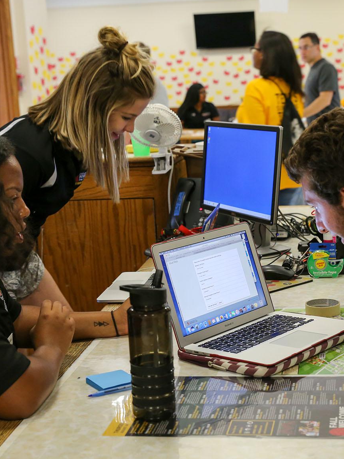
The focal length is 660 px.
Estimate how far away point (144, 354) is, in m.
1.167
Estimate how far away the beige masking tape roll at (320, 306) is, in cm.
165.5
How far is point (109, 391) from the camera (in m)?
1.301
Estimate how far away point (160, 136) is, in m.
2.840
